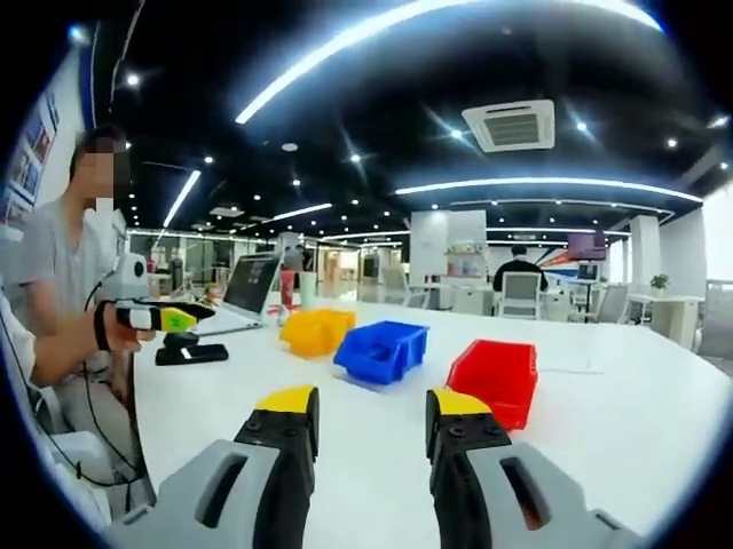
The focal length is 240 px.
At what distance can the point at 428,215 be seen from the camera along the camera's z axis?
5.04 meters

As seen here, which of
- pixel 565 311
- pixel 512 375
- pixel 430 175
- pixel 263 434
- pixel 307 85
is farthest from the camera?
pixel 430 175

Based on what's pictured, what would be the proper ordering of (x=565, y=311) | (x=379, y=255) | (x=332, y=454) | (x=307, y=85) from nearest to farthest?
(x=332, y=454)
(x=307, y=85)
(x=565, y=311)
(x=379, y=255)

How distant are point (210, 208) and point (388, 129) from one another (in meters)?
4.39

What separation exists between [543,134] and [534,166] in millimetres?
1311

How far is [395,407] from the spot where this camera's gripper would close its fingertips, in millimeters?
225

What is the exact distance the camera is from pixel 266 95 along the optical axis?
1.63 metres

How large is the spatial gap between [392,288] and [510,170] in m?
2.70

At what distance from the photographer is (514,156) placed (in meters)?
2.70

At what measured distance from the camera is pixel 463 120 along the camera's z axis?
222.9 centimetres

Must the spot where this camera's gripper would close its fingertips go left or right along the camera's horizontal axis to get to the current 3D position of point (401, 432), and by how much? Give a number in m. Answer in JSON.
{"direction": "right", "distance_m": 0.024}

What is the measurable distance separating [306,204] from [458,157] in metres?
3.27

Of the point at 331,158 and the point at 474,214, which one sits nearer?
the point at 331,158

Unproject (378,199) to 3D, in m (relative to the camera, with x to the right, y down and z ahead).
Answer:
(0.139, -1.625, 4.908)

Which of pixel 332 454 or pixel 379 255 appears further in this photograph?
pixel 379 255

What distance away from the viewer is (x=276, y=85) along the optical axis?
4.979ft

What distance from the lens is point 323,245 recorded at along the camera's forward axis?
5107 mm

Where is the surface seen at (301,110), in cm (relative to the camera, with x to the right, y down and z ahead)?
(-81.1, -192.6, 222.2)

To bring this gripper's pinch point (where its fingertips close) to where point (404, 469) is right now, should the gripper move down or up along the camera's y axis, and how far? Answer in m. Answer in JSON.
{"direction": "down", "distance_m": 0.137}

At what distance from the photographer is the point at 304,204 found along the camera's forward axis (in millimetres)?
4916

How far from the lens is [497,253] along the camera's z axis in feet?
16.69

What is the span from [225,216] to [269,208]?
1.08m

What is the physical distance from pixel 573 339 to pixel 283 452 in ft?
2.75

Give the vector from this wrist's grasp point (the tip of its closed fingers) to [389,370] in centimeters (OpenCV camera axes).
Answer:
(1.7, 9.2, 23.3)

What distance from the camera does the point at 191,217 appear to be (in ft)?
14.55

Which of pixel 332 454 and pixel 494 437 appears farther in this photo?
pixel 332 454

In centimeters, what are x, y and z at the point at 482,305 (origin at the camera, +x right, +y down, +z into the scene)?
(148.4, 39.4, 298.3)
